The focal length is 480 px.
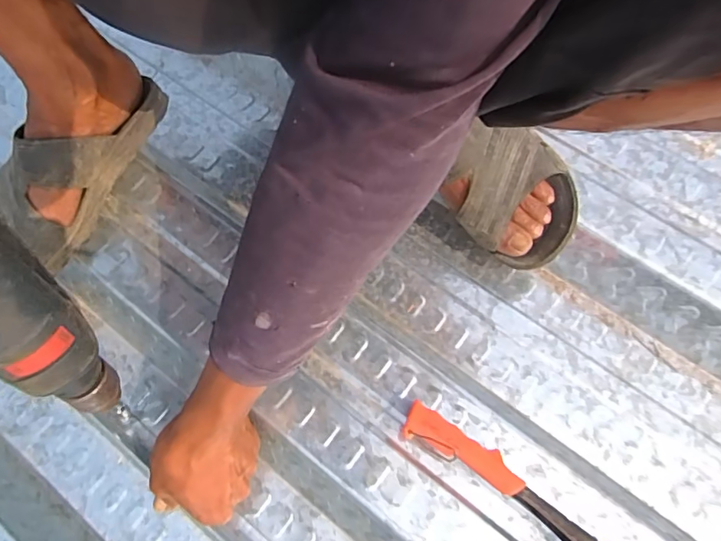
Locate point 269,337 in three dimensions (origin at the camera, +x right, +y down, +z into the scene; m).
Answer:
(-0.053, 0.039, 0.272)

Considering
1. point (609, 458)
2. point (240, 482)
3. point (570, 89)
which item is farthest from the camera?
point (609, 458)

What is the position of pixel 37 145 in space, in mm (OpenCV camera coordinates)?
(-283, -108, 411)

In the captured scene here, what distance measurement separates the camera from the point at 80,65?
0.404 m

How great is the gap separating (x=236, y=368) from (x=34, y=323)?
0.116m

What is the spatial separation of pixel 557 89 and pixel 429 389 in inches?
11.03

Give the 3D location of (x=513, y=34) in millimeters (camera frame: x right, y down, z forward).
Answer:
(54, -84, 190)

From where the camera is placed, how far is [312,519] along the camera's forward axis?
412mm

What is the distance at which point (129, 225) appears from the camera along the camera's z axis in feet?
1.572

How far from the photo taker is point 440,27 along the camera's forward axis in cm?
17.7

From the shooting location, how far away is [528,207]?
48.4 centimetres

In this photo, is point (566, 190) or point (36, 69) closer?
point (36, 69)

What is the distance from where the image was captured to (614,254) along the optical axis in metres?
0.492

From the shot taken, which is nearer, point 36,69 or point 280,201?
point 280,201

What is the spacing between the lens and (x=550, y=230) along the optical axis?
0.483 metres

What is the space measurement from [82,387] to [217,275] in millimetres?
162

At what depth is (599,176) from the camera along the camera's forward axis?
1.715ft

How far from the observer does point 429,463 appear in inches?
15.59

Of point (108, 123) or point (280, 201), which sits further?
point (108, 123)

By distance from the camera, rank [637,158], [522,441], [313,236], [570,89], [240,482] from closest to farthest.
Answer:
[570,89]
[313,236]
[240,482]
[522,441]
[637,158]

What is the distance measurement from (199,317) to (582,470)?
1.187 ft

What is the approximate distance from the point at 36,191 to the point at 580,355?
533mm

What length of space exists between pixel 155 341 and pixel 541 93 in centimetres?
38.3
